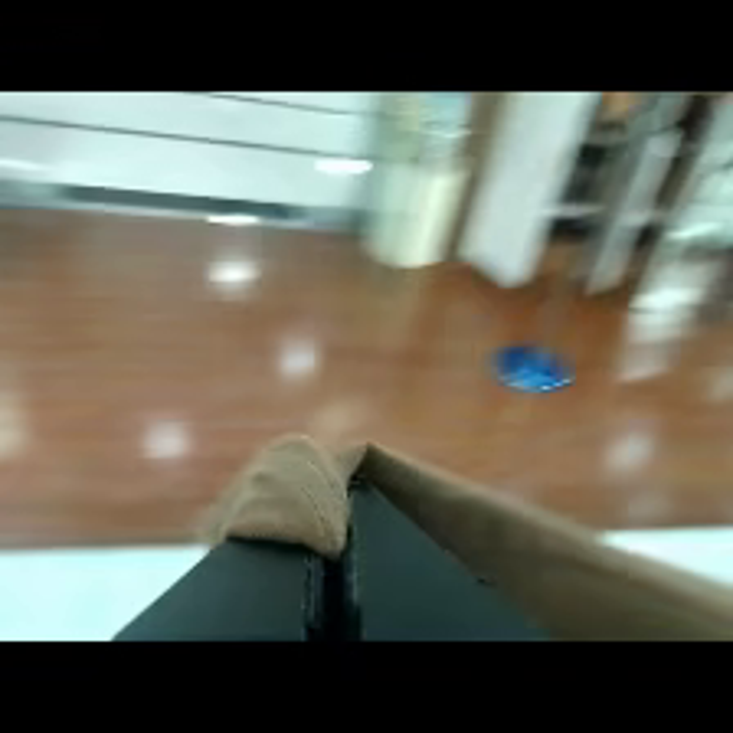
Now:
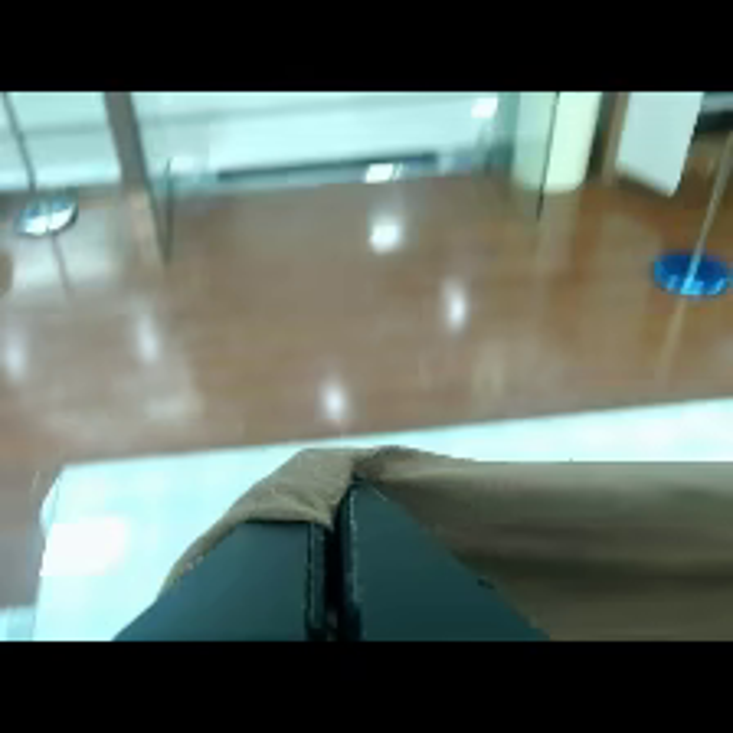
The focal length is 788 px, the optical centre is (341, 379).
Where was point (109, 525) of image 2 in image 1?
out of view
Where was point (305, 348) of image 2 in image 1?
[136, 398]
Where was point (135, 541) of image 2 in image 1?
out of view
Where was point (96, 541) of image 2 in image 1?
out of view
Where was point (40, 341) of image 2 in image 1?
out of view
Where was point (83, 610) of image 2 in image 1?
out of view
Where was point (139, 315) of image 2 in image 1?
out of view
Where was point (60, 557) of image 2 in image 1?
out of view
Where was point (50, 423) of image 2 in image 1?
out of view
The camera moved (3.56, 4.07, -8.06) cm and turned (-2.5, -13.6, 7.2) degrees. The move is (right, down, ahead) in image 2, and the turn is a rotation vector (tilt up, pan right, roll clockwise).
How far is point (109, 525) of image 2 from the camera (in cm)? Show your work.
Same point in image 1: out of view, so can't triangulate
Depth by eye: about 88.7 cm
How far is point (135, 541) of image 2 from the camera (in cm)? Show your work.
Same point in image 1: out of view, so can't triangulate
Depth by eye: about 87.0 cm
